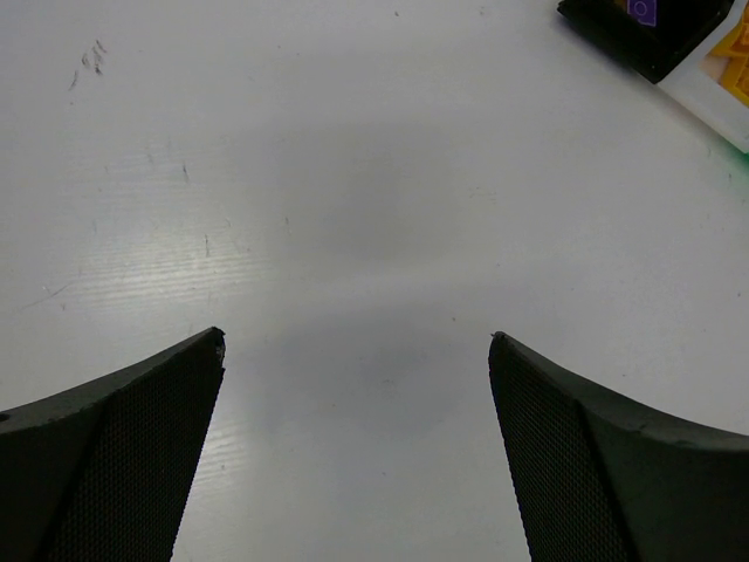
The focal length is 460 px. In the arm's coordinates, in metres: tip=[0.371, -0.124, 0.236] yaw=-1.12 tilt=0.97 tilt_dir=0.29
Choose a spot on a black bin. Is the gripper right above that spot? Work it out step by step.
Black bin: at (638, 28)
Spot straight below the gripper: (303, 325)
Error right in the image ≈ 0.283 m
Error up in the image ≈ 0.263 m
Image right, in the arm's axes = (cos(yaw), sin(yaw)) = (cos(-1.12), sin(-1.12)) = (0.436, -0.900)
Image up, in the arm's axes = (-sin(yaw), cos(yaw)) = (0.900, 0.436)
Move = error right · image right + error up · image up = 0.283 · (0.436, -0.900) + 0.263 · (0.900, 0.436) = (0.360, -0.140) m
New position = tip + move = (0.371, -0.124) + (0.360, -0.140) = (0.731, -0.264) m
Distance to move = √(0.360² + (-0.140)²) = 0.386 m
Lined up (within 0.02 m)? 0.386 ≥ 0.02, so no
